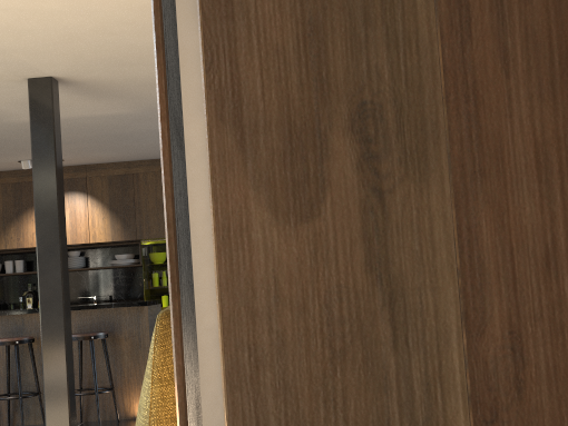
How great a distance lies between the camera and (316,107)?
1255 millimetres

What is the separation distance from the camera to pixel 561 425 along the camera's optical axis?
1.22 metres

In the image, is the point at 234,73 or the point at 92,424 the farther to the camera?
the point at 92,424

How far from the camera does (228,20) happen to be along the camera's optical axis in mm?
1267

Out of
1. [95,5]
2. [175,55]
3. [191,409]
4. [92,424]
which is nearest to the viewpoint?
[191,409]

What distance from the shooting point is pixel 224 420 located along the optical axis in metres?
1.24

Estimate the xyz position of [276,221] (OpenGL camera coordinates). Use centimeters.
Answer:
(-1, -1, -125)

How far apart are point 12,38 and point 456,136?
5036 millimetres

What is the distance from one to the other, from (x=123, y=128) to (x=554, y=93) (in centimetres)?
841

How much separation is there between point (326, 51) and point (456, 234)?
0.28 m

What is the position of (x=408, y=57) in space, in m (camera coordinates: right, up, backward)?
(0.16, 0.20, -1.25)

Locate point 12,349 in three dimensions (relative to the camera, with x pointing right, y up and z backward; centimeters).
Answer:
(-245, -124, -883)

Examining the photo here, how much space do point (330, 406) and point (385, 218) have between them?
0.80ft

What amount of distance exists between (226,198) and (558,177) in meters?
0.41

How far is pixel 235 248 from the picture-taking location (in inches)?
49.1

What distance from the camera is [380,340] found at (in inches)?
48.5

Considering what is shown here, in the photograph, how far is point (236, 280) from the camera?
1.25 metres

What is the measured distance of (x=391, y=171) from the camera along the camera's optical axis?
1.25 meters

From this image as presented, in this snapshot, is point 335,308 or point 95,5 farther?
point 95,5

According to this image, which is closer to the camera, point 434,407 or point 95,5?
point 434,407

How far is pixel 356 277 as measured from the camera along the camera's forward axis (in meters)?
1.24

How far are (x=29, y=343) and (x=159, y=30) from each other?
762cm

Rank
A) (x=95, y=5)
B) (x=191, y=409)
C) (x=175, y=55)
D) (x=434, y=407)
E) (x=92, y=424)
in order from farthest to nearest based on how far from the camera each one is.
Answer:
1. (x=92, y=424)
2. (x=95, y=5)
3. (x=175, y=55)
4. (x=191, y=409)
5. (x=434, y=407)
